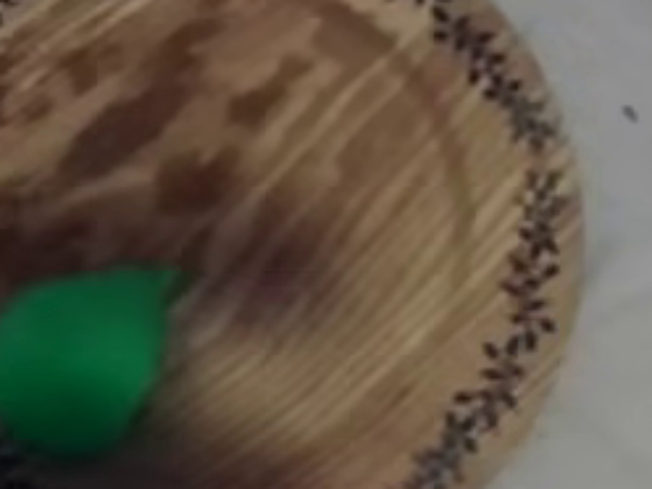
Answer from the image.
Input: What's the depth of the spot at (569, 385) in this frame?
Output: It's roughly 41.8 centimetres from the lens.
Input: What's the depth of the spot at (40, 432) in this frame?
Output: It's roughly 34.2 centimetres from the lens.
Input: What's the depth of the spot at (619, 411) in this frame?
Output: It's roughly 41.9 centimetres from the lens.
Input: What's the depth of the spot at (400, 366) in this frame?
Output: It's roughly 40.5 centimetres from the lens.
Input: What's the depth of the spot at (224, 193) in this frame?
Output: It's roughly 41.2 centimetres from the lens.
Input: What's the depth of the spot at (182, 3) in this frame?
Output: It's roughly 42.7 centimetres from the lens.
